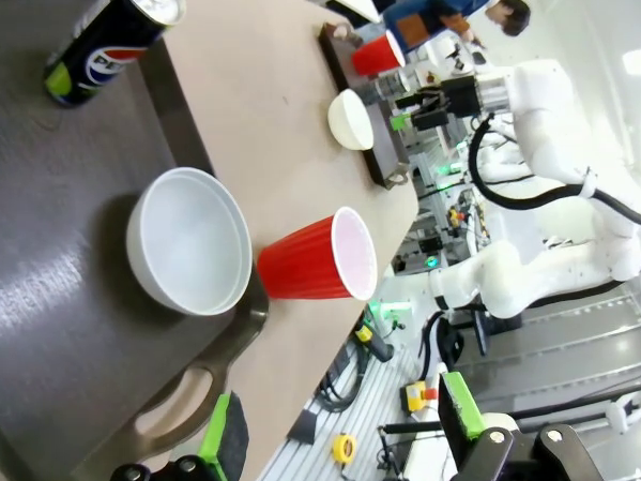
Looking at this photo, what's the depth of point (530, 342)?
approximately 326.6 cm
Work out whether point (564, 324) or point (224, 471) is the more distant one.
point (564, 324)
How far does the camera sit from point (249, 85)?
approximately 47.8 cm
Which object lies further away from the lens, point (386, 116) or point (614, 42)?
point (614, 42)
Are the camera and point (396, 294) separated by more than 200 cm?
no
